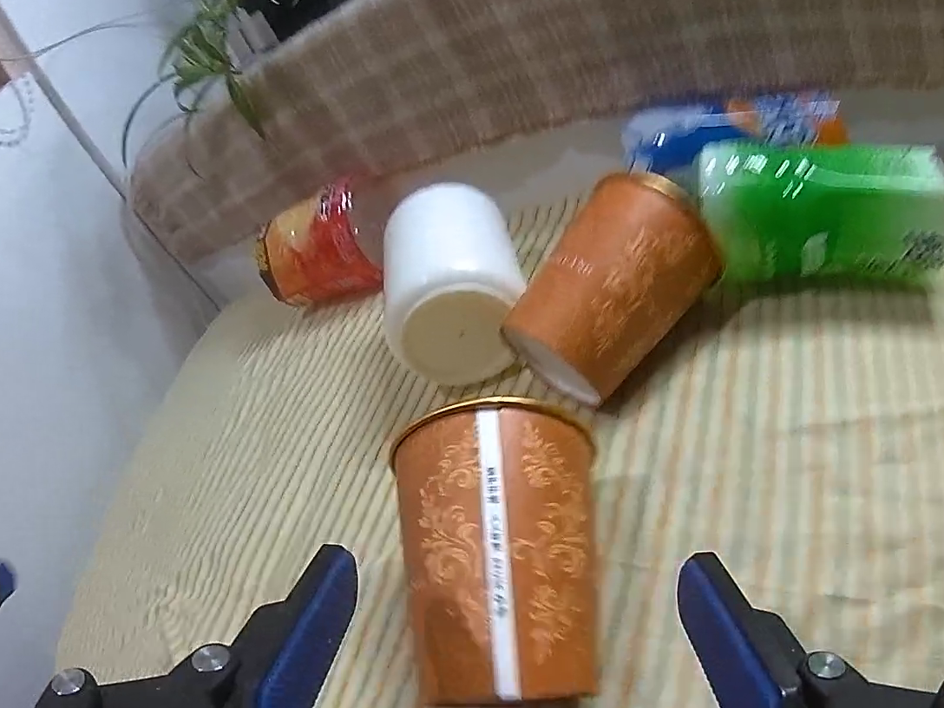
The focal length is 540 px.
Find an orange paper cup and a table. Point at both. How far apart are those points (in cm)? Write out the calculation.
Orange paper cup: at (500, 554), depth ≈ 13.7 cm
Table: at (899, 502), depth ≈ 14.6 cm
Difference across the image ≈ 13.6 cm
Depth difference = 14.6 - 13.7 = 0.9 cm
Straight-line distance = √(difference across the image² + depth difference²) = √(13.6² + 0.9²) = 13.6 cm
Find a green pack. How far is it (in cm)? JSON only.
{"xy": [825, 212], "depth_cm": 18.3}
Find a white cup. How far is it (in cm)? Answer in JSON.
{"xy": [452, 285], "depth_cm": 22.4}
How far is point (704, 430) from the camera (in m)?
0.200
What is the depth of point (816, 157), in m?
0.186
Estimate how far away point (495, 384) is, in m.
0.265
